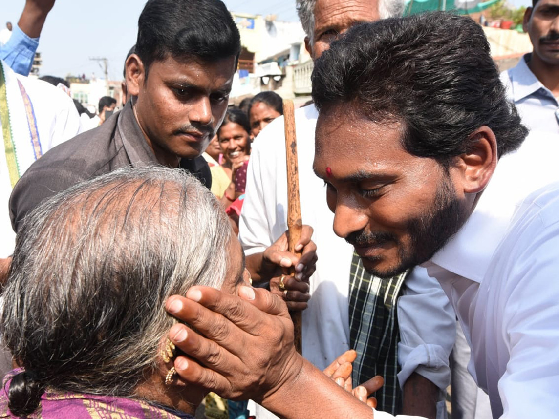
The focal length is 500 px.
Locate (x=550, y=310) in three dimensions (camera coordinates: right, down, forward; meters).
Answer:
(0.70, 0.26, 1.28)

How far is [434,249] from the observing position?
73.5 inches

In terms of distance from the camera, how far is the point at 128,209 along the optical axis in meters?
1.50

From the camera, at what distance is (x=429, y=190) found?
1764 millimetres

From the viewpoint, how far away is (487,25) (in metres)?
31.8

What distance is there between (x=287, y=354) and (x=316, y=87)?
1.01 m

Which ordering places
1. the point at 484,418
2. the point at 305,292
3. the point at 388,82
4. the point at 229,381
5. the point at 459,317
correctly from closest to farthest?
the point at 229,381, the point at 388,82, the point at 459,317, the point at 305,292, the point at 484,418

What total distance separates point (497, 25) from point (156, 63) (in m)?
37.4

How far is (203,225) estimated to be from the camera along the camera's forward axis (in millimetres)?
1571

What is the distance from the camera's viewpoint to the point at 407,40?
1711mm

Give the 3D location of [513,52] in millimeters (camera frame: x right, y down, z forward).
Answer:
(12202, -8181, 25979)

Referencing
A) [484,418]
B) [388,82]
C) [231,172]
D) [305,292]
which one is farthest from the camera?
[231,172]

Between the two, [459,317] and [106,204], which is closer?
[106,204]

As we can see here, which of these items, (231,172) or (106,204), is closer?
(106,204)

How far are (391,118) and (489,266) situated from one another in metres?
0.61

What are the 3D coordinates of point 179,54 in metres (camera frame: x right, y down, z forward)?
(-0.50, -0.77, 2.49)

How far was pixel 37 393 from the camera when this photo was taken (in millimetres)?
1452

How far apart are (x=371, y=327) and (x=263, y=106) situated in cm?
471

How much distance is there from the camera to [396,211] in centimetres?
179

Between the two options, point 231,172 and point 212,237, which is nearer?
point 212,237

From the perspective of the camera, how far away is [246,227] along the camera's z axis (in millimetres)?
3130

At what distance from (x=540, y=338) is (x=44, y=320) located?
1.33m

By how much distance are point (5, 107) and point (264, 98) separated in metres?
4.31
